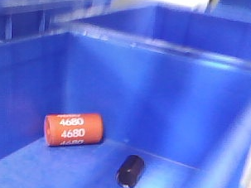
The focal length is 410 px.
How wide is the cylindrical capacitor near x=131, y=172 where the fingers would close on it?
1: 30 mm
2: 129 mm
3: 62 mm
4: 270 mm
1
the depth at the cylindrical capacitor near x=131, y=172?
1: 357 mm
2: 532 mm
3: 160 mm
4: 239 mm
2
